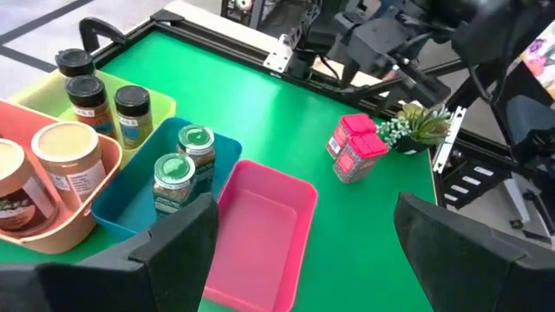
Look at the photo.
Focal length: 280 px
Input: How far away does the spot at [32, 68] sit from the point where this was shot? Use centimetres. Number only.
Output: 161.6
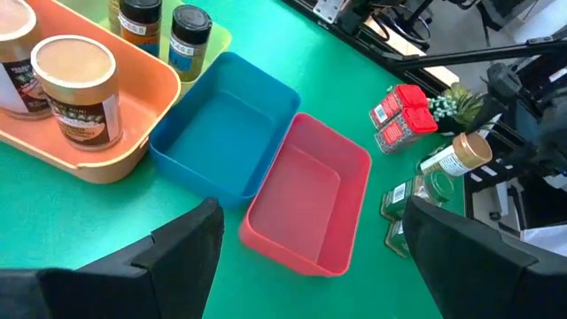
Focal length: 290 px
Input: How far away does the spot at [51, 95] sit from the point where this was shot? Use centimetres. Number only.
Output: 24.0
